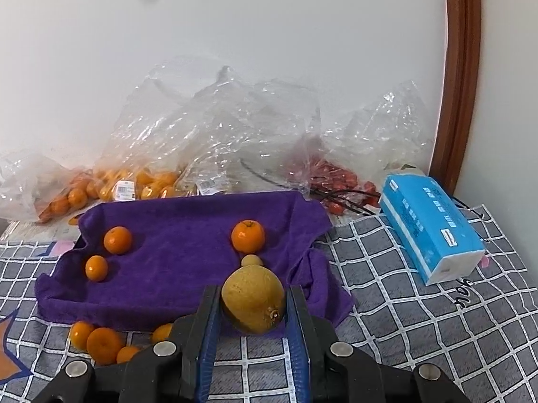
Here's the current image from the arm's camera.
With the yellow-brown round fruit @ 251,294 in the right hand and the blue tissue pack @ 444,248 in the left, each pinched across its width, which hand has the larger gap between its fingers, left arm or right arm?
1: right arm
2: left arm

2: left arm

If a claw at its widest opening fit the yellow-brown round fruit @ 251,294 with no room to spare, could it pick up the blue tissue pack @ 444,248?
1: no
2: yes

1: no

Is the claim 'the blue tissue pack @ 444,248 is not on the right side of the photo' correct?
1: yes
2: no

2: no

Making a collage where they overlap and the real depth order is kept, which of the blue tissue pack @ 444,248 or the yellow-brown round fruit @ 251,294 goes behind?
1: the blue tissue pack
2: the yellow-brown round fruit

1: the blue tissue pack

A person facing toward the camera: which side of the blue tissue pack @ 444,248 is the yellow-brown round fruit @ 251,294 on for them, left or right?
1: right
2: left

1: right

